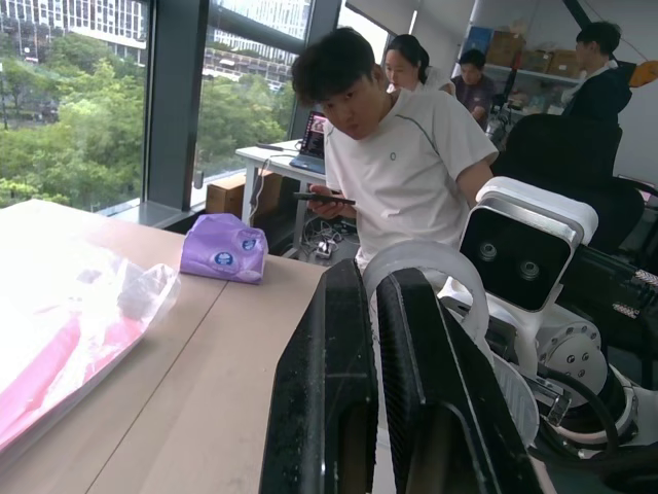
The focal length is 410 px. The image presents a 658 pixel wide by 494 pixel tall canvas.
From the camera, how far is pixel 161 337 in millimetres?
449

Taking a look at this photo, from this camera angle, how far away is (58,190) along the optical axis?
1.08m

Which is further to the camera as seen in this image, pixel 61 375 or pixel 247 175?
pixel 247 175

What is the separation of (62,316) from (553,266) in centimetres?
43.6

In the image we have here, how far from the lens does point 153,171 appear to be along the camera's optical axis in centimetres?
128.8

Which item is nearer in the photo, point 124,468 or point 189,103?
point 124,468

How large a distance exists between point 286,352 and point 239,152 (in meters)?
1.32

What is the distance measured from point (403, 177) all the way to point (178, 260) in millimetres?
535

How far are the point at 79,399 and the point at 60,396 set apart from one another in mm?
18

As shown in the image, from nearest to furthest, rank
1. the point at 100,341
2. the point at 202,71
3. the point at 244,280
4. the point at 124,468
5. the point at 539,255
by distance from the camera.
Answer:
the point at 539,255 < the point at 124,468 < the point at 100,341 < the point at 244,280 < the point at 202,71

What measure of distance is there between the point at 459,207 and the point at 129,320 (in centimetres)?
74.7

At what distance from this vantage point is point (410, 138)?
3.012ft

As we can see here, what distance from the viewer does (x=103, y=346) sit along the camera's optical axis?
1.258ft

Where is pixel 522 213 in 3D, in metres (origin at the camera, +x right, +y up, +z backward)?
(0.069, 0.014, -0.151)

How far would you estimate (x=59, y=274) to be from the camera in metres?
0.46

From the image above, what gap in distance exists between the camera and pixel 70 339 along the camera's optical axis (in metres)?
0.39

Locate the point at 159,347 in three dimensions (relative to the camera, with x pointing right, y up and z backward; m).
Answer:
(-0.181, -0.100, -0.435)

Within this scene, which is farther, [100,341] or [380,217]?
[380,217]

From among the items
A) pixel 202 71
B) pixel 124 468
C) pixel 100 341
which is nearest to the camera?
pixel 124 468

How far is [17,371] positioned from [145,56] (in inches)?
43.58

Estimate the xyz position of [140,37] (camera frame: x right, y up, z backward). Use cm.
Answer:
(-53.2, 59.4, -113.9)

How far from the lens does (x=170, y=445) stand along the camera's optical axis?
0.33 m

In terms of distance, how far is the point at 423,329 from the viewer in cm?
6.8
